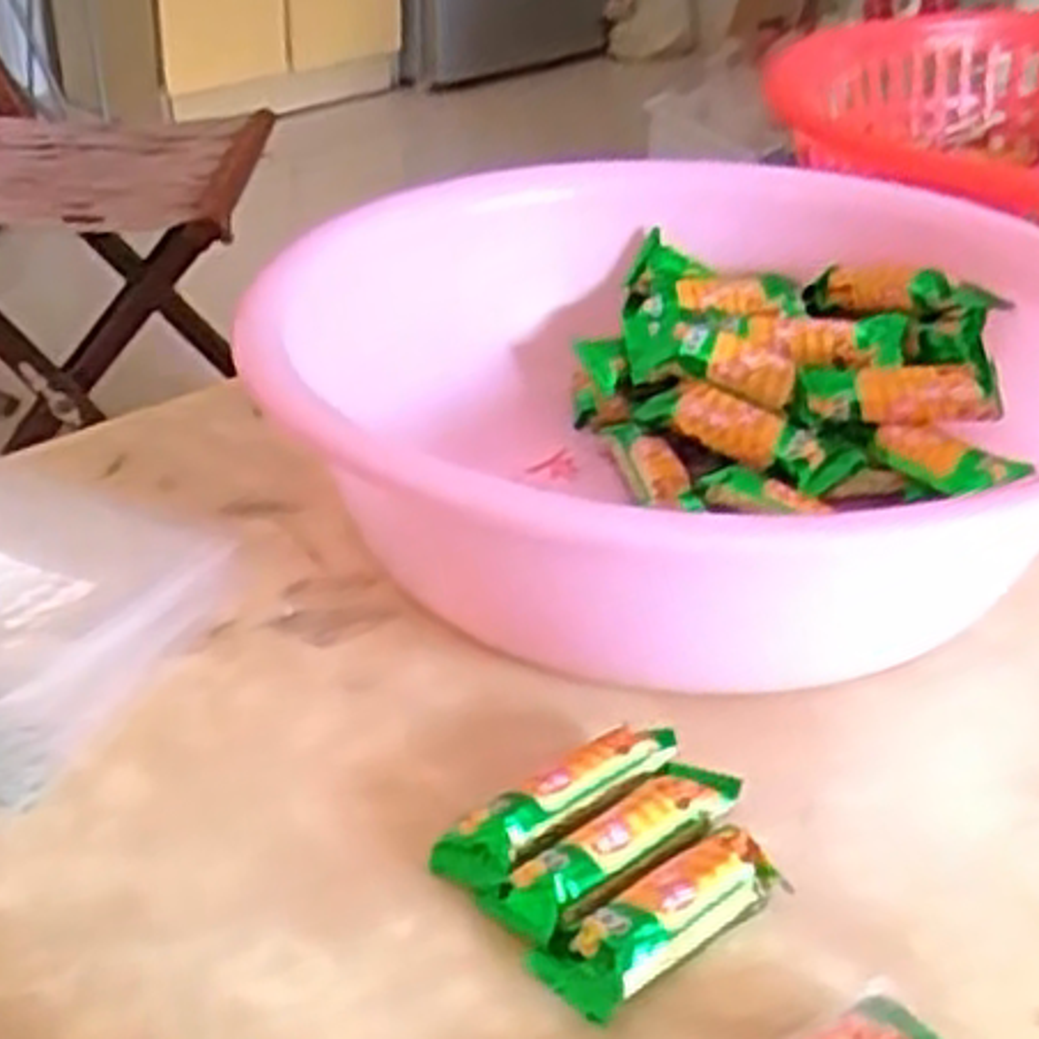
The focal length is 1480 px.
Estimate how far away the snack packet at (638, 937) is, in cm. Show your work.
Edges: (556, 994), (765, 855)
Physical span ≈ 7.2 cm
Span in pixels = √((765 − 556)² + (994 − 855)²) = 251 px
Depth = focal length × physical span / span in pixels = 1480 × 7.2 / 251 = 42.5 cm
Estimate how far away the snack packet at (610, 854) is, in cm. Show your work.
Edges: (504, 927), (718, 772)
Physical span ≈ 8.0 cm
Span in pixels = √((718 − 504)² + (927 − 772)²) = 264 px
Depth = focal length × physical span / span in pixels = 1480 × 8.0 / 264 = 44.8 cm
